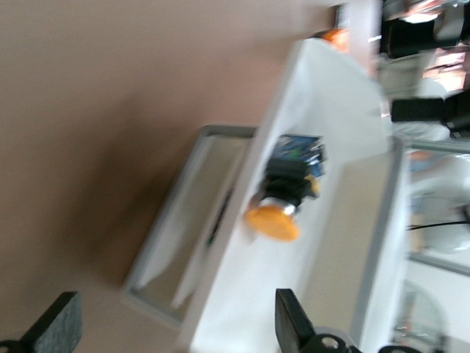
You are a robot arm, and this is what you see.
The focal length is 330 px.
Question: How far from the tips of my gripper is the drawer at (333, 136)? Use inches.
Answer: 11.5 in in a straight line.

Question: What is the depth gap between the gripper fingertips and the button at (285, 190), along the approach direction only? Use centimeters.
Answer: That'd be 10.7 cm.

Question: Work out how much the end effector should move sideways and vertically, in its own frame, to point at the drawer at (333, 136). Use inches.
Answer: You'd move 6.5 in to the right and 3.4 in up.

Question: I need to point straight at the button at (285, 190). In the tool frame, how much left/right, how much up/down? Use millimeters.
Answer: The in-plane displacement from the gripper axis to the button at (285, 190) amounts to 79 mm to the right and 39 mm up.

